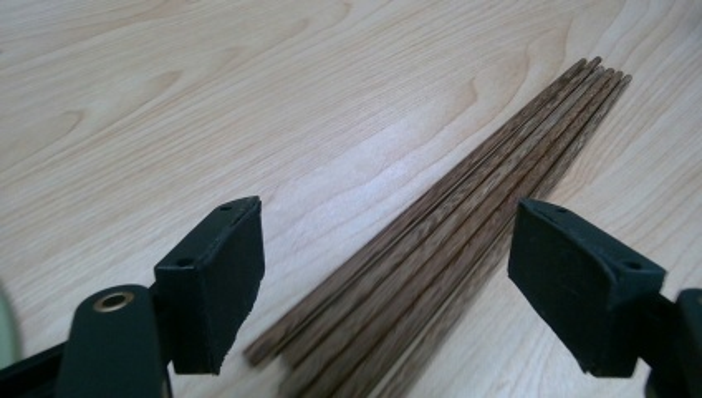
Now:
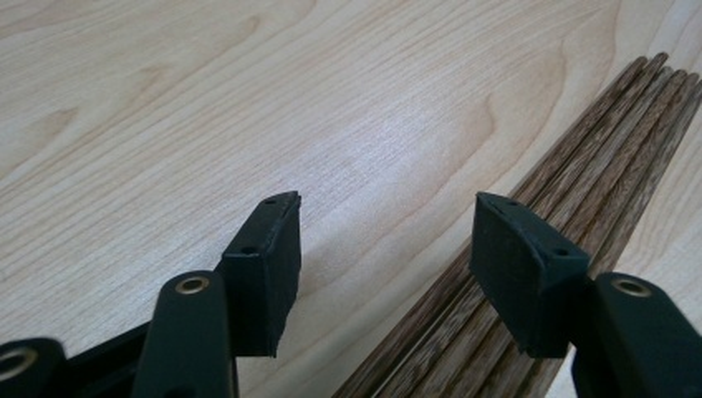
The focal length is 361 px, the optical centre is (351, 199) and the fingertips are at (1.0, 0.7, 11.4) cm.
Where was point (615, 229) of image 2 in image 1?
[557, 161]
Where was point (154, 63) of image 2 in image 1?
[234, 45]
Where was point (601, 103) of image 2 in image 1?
[552, 86]
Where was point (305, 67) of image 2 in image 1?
[341, 53]
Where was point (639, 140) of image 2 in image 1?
[578, 109]
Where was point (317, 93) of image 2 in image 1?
[349, 70]
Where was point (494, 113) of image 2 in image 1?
[476, 89]
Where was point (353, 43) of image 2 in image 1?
[375, 40]
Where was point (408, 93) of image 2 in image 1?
[415, 73]
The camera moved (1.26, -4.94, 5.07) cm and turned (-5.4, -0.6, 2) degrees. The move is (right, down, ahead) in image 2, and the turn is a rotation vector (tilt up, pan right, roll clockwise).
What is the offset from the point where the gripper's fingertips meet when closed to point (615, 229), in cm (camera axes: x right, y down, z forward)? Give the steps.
Match in image 1: (557, 161)
Lens distortion: small
Corrected for the turn = (557, 161) rotated by (5.4, 0.6, -2) degrees = (563, 118)
Parallax in y = 118 − 229 = -111 px
Pixels from centre = 118 − 199 = -81 px
Depth = (focal length × move down − pixels from centre × move ahead) ÷ parallax = (361 × (-4.94) − (-81) × 5.07) ÷ (-111) = (-1783.34 − (-410.67)) ÷ (-111) = -1372.67 ÷ (-111) = 12.4 cm
Right of the camera = (x − centre x) × depth ÷ focal length = (615 − 351) × 12.4 ÷ 361 = 9.1 cm
Down from the camera = (y − centre y) × depth ÷ focal length = (229 − 199) × 12.4 ÷ 361 = 1.0 cm
Offset = (right, down, depth) − fingertips = (9.1, 1.0, 12.4) − (1.0, 0.7, 11.4) = (8.1, 0.3, 1.0) cm
Would closing now pinch that exact spot? no
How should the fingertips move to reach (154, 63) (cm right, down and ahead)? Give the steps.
Match in image 1: (234, 45)
Lens distortion: small
Corrected for the turn = (234, 45) rotated by (5.4, 0.6, -2) degrees = (227, 8)
Parallax in x = 227 − 154 = 73 px
Pixels from centre = 227 − 351 = -124 px
Depth = (focal length × move right − pixels from centre × move ahead) ÷ parallax = (361 × 1.26 − (-124) × 5.07) ÷ 73 = (454.86 − (-628.68)) ÷ 73 = 1083.54 ÷ 73 = 14.8 cm
Right of the camera = (x − centre x) × depth ÷ focal length = (154 − 351) × 14.8 ÷ 361 = -8.1 cm
Down from the camera = (y − centre y) × depth ÷ focal length = (63 − 199) × 14.8 ÷ 361 = -5.6 cm
Offset = (right, down, depth) − fingertips = (-8.1, -5.6, 14.8) − (1.0, 0.7, 11.4) = (-9.1, -6.3, 3.4) cm
Would closing now pinch that exact spot? no
